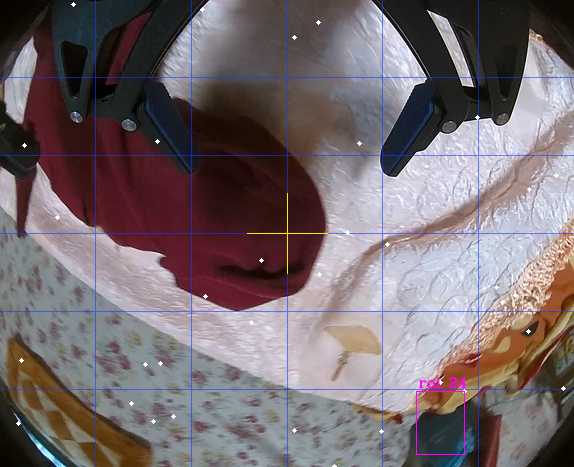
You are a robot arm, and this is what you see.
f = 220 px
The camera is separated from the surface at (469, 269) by 0.142 metres.
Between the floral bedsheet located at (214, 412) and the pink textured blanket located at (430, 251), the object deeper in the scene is the floral bedsheet.
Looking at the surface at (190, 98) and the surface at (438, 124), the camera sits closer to the surface at (438, 124).
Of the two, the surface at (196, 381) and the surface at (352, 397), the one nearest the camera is the surface at (352, 397).
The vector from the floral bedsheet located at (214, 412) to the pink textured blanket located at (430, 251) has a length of 0.396 metres.
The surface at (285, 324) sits 0.273 metres from the camera.
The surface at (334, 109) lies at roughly 0.131 metres from the camera.
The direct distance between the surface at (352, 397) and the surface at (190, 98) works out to 0.386 metres.
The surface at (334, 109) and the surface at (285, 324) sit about 0.252 metres from each other.
